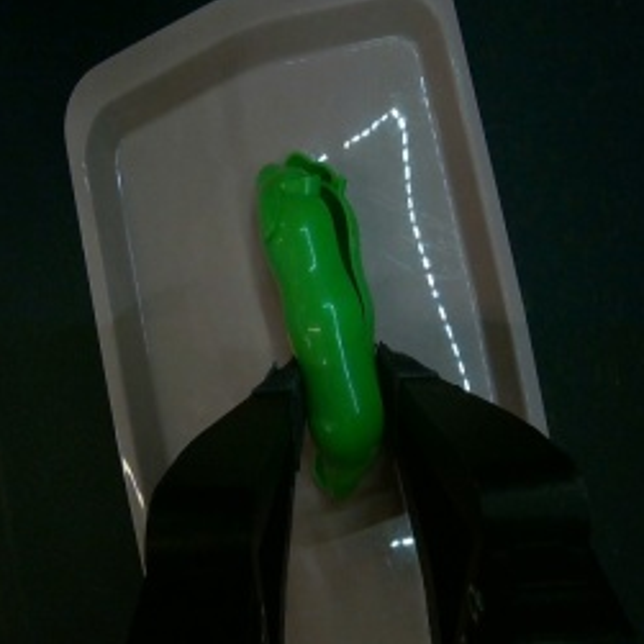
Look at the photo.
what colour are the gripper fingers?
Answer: The gripper fingers are black.
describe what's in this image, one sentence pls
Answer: A black two-finger gripper is around a shiny green pod-like object over a pale tray on a dark surface.
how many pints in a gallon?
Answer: 8 pints
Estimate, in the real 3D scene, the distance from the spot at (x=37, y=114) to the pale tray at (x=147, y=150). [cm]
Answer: 4.7
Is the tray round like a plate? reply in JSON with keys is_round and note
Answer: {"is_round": false, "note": "The tray is roughly rectangular with rounded corners."}
